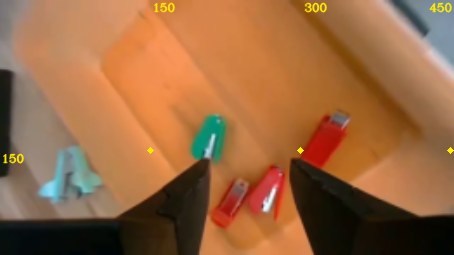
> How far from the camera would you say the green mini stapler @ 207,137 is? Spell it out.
seven inches
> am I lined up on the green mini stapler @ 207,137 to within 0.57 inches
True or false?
false
